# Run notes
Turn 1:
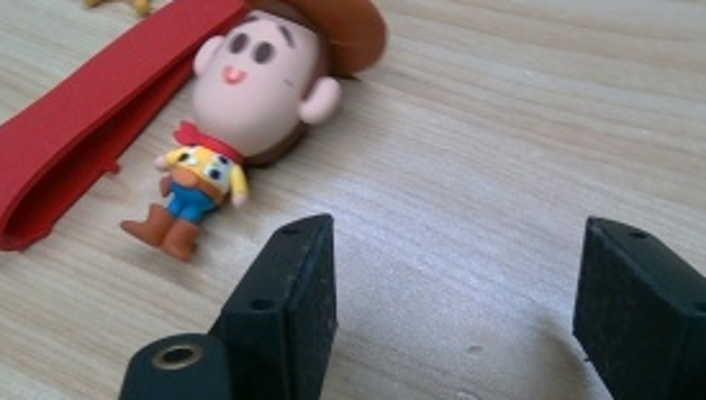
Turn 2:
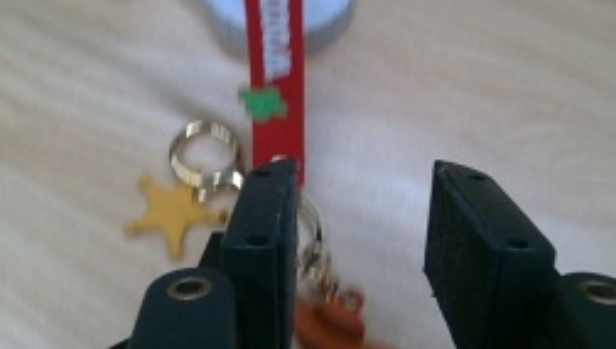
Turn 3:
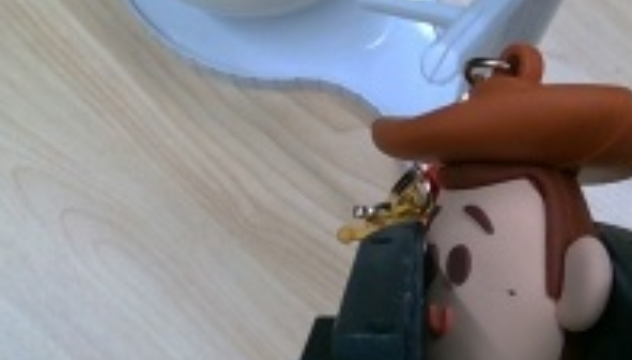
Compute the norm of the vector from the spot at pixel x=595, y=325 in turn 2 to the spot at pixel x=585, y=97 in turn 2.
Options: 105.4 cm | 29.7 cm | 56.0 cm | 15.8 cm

15.8 cm

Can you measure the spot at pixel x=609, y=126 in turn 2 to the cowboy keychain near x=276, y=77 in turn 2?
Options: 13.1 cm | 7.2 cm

13.1 cm

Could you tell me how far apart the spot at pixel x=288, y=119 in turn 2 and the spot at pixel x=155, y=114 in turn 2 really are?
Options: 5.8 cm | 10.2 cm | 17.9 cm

5.8 cm

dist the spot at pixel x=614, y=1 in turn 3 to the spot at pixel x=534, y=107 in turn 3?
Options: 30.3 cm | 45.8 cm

30.3 cm

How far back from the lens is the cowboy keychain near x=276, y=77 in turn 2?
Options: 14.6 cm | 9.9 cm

14.6 cm

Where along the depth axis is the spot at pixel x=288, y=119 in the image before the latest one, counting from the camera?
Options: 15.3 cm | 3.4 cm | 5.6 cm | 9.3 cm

15.3 cm

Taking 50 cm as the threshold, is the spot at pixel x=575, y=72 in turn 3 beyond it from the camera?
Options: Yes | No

No

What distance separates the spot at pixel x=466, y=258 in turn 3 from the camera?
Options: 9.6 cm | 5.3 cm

9.6 cm

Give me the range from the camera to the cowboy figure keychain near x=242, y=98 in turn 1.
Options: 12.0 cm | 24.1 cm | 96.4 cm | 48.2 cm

12.0 cm

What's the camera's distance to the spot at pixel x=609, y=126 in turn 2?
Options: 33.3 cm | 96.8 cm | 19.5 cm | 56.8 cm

19.5 cm

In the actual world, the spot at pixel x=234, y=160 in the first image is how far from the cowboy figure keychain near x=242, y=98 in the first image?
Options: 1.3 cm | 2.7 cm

1.3 cm

